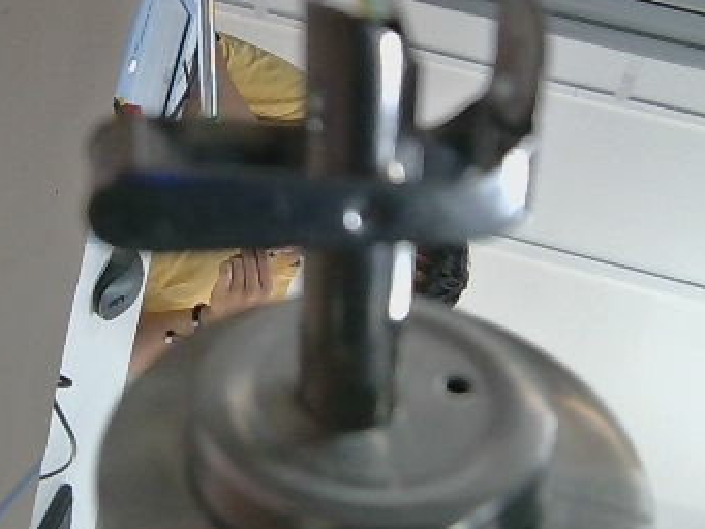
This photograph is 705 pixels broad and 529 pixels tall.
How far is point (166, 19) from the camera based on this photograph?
972 mm

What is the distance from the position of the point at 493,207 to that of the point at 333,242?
0.03 m

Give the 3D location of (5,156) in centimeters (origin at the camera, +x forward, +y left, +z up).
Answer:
(45.7, 17.2, 5.3)

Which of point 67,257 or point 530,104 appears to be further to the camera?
point 67,257

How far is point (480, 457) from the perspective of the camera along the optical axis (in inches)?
5.67

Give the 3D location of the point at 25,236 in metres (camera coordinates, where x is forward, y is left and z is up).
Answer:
(0.521, 0.182, 0.015)

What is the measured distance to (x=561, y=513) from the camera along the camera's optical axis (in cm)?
14.8

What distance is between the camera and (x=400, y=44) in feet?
0.43

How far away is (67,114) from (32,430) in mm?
231

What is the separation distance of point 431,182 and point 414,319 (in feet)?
0.14

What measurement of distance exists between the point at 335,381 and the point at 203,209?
39 mm

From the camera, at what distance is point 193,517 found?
144 mm

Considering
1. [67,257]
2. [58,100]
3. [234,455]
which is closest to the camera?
[234,455]

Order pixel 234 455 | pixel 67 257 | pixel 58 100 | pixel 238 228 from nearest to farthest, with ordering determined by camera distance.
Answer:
1. pixel 238 228
2. pixel 234 455
3. pixel 58 100
4. pixel 67 257

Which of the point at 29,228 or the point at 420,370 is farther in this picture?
the point at 29,228

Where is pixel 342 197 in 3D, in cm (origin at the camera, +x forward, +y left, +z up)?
(13.0, 0.1, 0.9)

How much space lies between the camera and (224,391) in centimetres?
15.6

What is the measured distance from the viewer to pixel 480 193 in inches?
5.65

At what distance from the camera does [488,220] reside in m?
0.15

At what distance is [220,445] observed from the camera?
146mm

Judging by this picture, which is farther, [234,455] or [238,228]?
[234,455]

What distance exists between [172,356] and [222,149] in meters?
0.06
